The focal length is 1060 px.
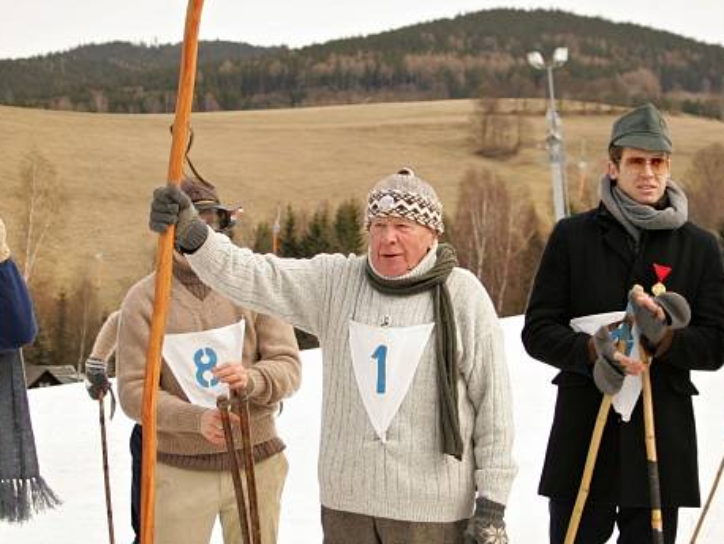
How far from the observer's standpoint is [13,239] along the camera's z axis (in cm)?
4255

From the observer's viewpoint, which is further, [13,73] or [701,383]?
[13,73]

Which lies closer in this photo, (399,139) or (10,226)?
(10,226)

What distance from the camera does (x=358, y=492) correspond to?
3056mm

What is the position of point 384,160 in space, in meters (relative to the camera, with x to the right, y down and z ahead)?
(1.31, -6.21, 59.53)

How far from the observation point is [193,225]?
118 inches

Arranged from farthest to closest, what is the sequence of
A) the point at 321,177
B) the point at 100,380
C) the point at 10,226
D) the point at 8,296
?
1. the point at 321,177
2. the point at 10,226
3. the point at 100,380
4. the point at 8,296

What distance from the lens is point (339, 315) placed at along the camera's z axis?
317 cm

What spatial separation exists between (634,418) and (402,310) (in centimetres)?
89

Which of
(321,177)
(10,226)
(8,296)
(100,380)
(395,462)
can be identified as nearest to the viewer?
(395,462)

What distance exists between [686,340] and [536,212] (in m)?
44.3

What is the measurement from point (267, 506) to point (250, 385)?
500 mm

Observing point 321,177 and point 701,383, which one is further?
point 321,177

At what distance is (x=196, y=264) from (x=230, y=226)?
896mm

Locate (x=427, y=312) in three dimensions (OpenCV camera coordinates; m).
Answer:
(0.19, 0.12, 3.08)

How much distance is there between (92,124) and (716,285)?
202ft

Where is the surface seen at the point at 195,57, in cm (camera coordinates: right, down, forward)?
(-43, -56, 282)

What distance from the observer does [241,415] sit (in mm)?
3077

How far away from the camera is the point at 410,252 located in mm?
3084

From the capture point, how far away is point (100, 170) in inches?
2052

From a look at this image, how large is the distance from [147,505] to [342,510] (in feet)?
1.79

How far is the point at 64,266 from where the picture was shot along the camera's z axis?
41258 mm

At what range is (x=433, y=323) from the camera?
10.1 feet
